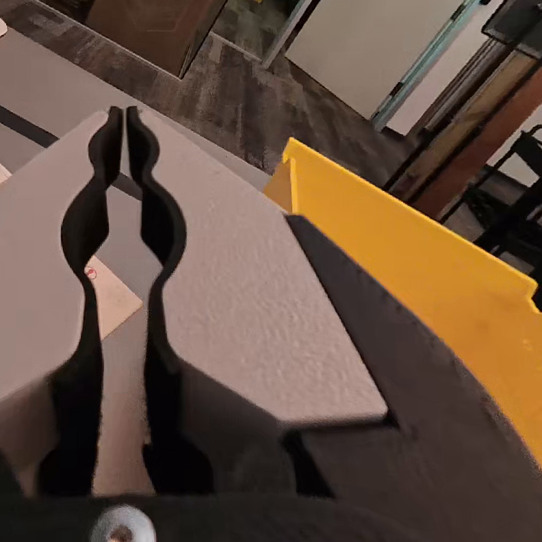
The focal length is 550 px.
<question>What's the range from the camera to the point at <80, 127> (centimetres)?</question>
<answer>11.1 cm, roughly.</answer>
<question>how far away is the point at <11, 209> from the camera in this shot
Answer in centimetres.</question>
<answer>The depth is 8.8 cm.</answer>
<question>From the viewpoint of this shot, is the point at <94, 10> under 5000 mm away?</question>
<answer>yes</answer>
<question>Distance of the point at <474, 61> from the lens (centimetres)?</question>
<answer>About 418.3 cm.</answer>
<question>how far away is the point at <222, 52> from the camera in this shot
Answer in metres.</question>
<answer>Around 3.575 m.</answer>
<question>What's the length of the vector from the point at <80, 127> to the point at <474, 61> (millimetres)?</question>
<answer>Somewhere around 4571 mm.</answer>
